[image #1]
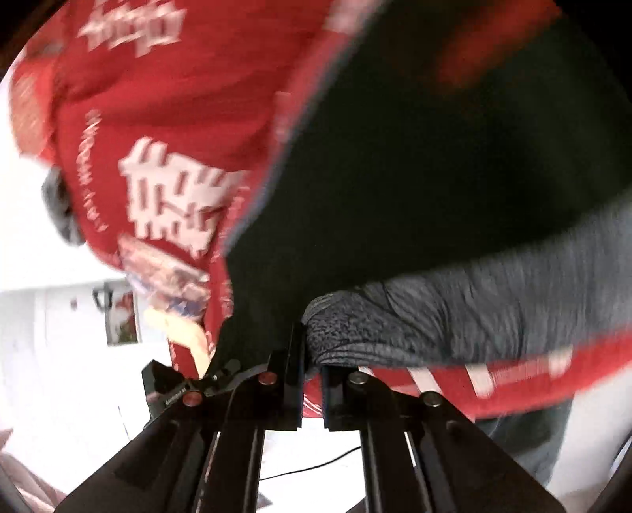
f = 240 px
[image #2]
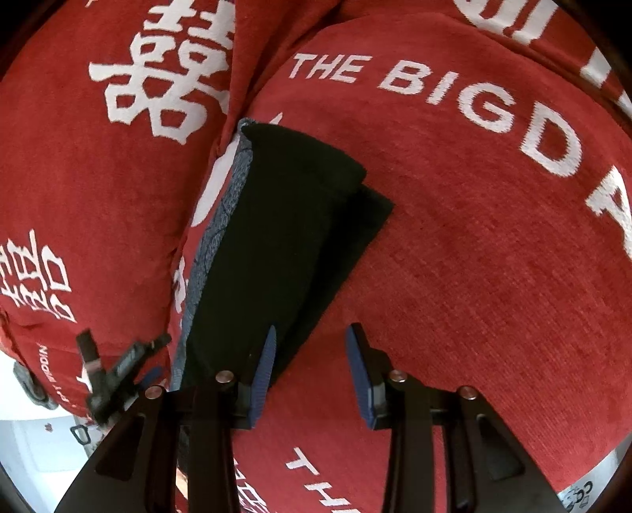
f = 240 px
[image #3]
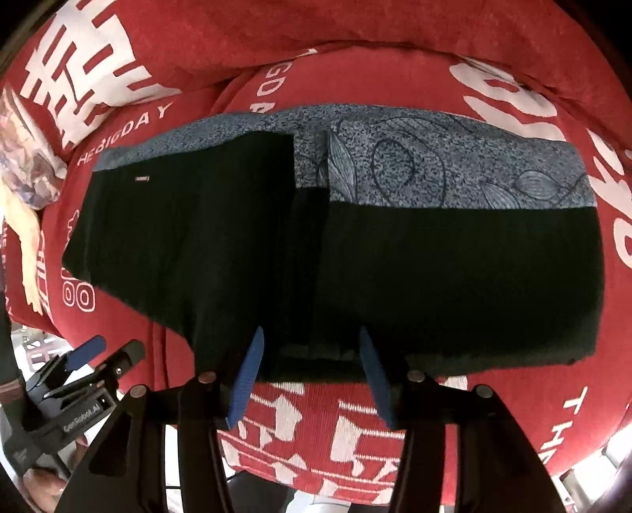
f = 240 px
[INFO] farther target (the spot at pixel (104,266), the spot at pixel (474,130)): spot at pixel (104,266)
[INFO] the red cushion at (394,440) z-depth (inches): 6
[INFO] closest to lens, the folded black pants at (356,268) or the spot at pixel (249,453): folded black pants at (356,268)
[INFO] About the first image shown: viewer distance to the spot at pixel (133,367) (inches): 74
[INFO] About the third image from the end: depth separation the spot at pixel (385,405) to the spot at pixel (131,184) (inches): 16
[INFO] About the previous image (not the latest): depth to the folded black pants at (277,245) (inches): 6
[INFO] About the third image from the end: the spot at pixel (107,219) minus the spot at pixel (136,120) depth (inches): 8
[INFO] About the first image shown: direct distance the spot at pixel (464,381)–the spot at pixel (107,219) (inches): 34
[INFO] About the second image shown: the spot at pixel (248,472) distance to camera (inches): 9
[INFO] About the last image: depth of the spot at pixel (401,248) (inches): 5
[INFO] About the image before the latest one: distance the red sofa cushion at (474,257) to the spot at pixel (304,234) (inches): 4
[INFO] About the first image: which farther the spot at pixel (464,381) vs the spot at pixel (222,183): spot at pixel (222,183)
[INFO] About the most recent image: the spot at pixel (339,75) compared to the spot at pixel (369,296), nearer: spot at pixel (369,296)
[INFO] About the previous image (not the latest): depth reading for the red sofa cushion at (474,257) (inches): 3
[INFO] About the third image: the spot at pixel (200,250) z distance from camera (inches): 7
